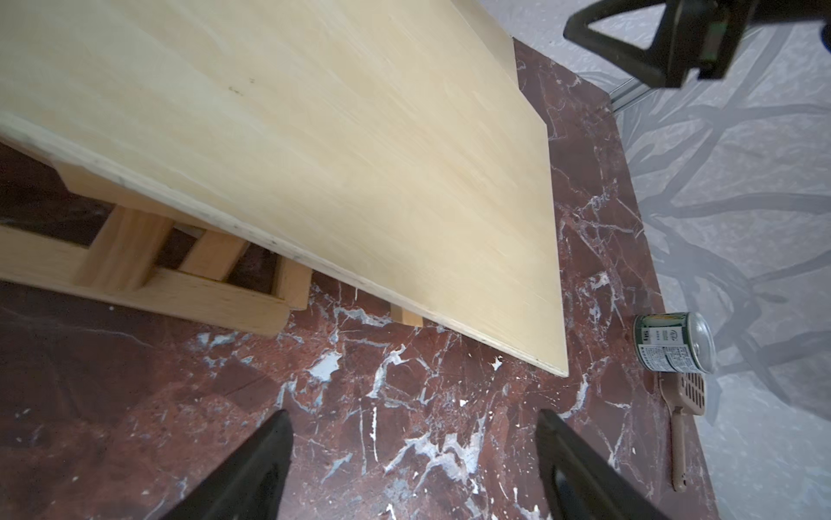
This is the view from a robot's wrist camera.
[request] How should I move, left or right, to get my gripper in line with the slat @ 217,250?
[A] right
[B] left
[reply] B
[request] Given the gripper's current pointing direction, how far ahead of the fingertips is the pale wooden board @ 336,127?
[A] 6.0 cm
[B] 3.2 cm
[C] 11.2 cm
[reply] C
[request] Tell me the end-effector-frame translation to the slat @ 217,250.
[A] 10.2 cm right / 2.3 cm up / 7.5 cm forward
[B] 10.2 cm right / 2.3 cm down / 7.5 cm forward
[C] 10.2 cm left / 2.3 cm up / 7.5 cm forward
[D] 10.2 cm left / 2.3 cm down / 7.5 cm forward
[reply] C
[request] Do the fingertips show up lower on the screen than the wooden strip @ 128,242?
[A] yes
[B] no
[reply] A
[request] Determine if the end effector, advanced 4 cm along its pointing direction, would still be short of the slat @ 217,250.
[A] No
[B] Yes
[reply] B
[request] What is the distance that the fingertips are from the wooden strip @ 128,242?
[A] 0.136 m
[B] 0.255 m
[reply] A
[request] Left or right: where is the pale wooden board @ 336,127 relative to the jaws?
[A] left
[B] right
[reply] A
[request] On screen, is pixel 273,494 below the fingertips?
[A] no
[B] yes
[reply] B
